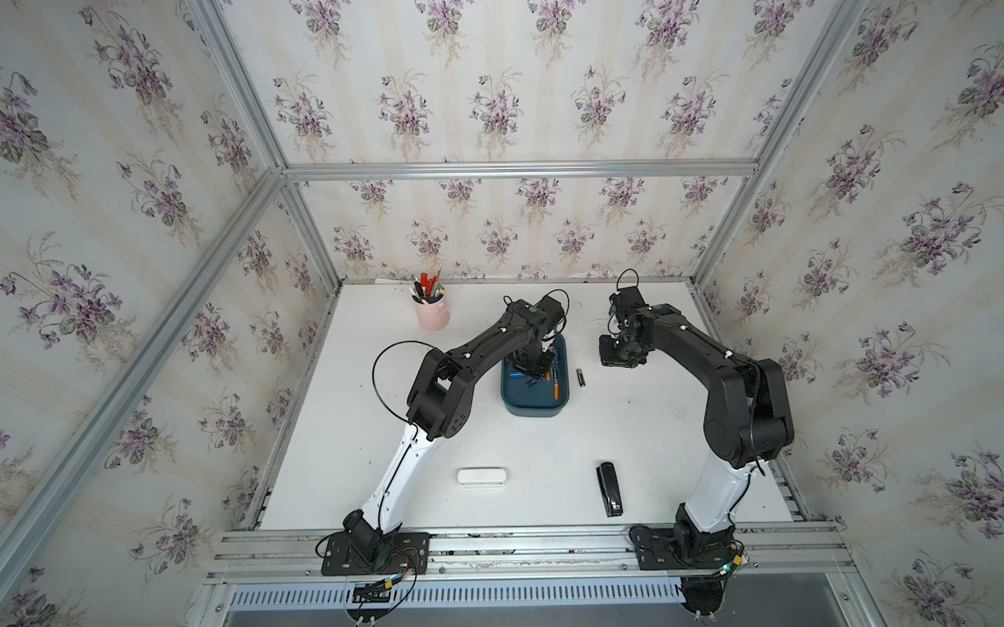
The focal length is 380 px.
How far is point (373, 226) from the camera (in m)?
1.10
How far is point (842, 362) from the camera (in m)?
0.78
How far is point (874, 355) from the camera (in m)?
0.72
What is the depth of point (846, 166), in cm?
77.1
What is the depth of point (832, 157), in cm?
79.5
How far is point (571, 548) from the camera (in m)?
0.76
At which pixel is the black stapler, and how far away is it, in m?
(608, 483), 0.807 m
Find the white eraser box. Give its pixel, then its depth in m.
(475, 476), 0.809 m
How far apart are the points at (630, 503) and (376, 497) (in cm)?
51.9
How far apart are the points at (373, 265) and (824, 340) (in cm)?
120.1
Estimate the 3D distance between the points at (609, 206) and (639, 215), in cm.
9.4
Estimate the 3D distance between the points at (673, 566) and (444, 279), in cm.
95.7
